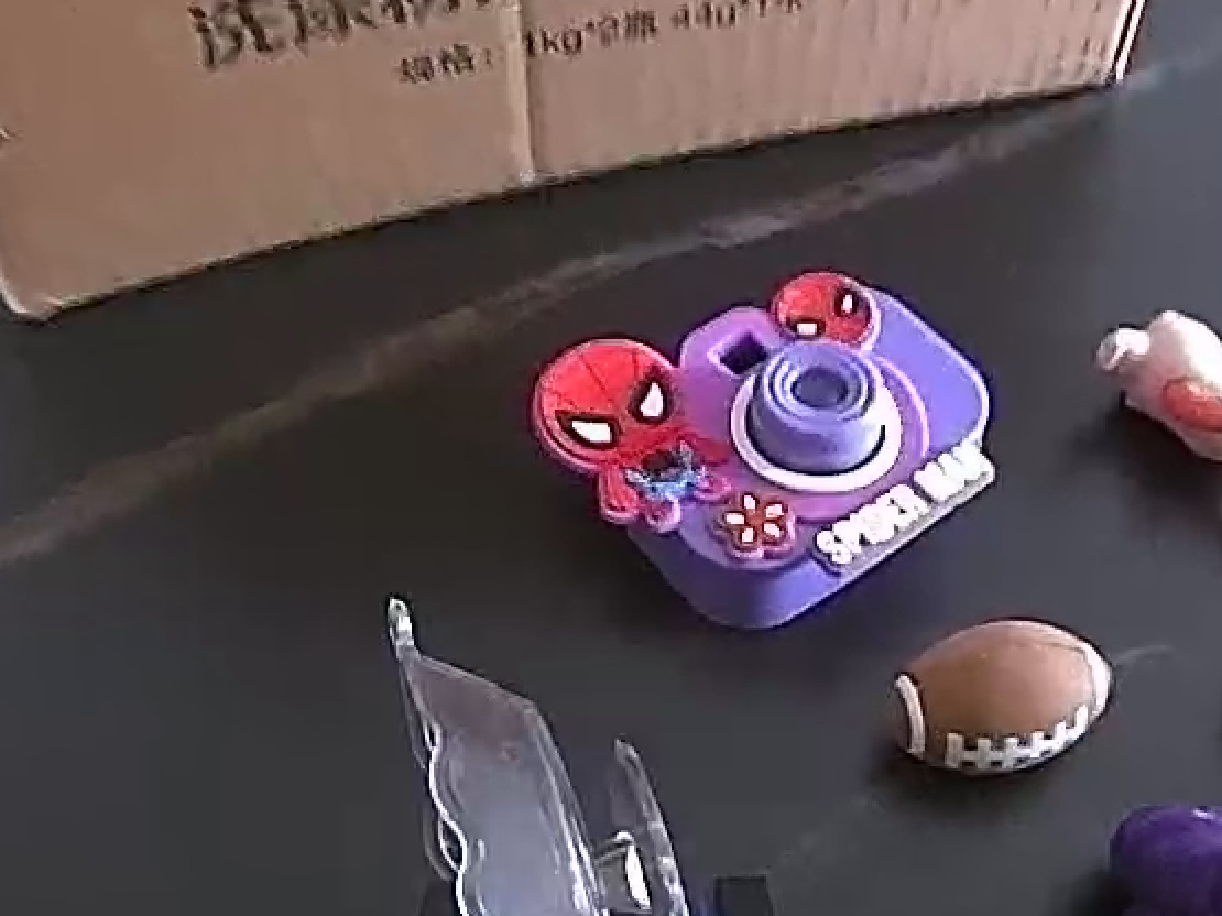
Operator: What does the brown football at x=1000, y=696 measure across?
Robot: 2cm
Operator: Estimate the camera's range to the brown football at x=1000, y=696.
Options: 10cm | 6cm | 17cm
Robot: 17cm
